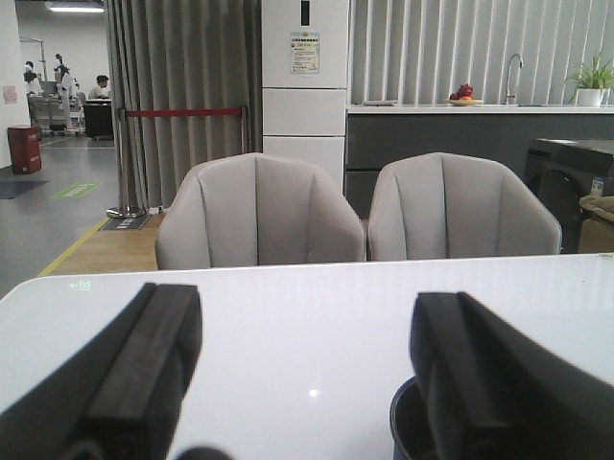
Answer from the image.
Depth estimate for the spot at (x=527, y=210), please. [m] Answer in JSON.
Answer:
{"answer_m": 1.17}
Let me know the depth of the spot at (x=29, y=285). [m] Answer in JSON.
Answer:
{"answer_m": 0.80}
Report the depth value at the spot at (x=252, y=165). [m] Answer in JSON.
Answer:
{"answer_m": 1.19}
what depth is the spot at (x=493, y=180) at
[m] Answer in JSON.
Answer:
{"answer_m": 1.23}
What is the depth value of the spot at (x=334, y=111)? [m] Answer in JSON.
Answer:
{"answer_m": 3.08}
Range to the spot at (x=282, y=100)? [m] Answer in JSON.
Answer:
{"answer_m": 3.05}
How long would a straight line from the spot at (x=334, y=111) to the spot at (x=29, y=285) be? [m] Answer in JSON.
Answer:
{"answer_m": 2.49}
